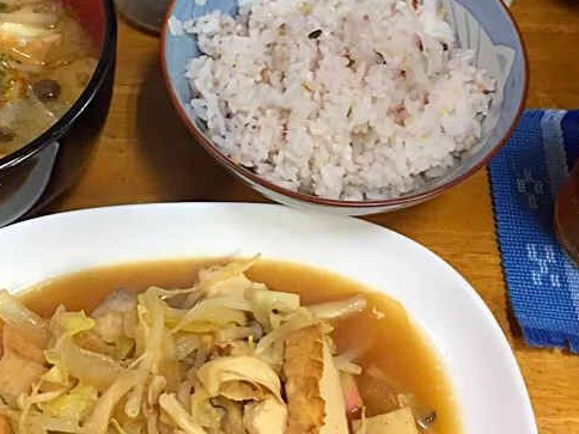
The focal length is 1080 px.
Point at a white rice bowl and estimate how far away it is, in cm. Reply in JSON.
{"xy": [337, 86], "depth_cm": 41.3}
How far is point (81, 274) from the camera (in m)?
0.395
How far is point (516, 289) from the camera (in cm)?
40.1
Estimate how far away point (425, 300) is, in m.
0.386
